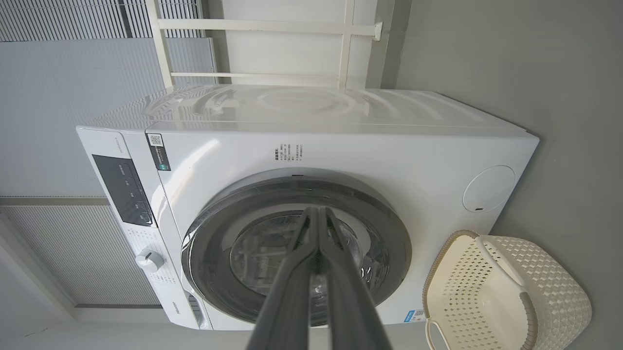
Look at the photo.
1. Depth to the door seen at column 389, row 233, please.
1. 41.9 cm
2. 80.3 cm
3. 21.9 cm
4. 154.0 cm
1
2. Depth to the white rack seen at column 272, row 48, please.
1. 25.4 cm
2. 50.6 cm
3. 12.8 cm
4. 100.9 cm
4
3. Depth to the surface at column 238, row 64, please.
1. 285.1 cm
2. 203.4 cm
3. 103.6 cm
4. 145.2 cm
3
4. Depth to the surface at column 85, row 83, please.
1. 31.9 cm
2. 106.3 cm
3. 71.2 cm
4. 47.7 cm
2
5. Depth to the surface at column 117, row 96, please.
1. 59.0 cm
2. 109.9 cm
2
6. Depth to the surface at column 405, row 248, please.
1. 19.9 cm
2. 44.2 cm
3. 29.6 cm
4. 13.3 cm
2
